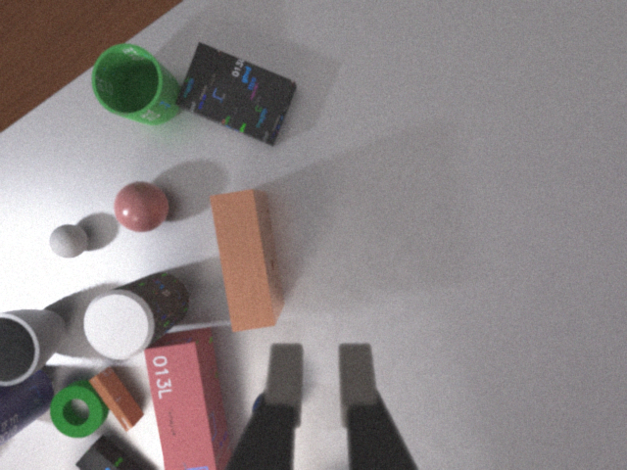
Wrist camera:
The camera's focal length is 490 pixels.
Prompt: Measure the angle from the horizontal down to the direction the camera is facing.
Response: 86°

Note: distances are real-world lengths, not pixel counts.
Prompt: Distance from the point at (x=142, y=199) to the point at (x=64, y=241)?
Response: 10 cm

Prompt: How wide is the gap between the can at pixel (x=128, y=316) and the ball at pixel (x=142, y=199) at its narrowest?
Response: 5 cm

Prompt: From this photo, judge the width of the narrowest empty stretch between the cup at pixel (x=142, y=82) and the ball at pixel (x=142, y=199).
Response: 6 cm

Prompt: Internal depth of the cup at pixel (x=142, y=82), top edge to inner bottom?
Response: 7 cm

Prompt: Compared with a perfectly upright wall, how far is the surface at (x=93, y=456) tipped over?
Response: 89°

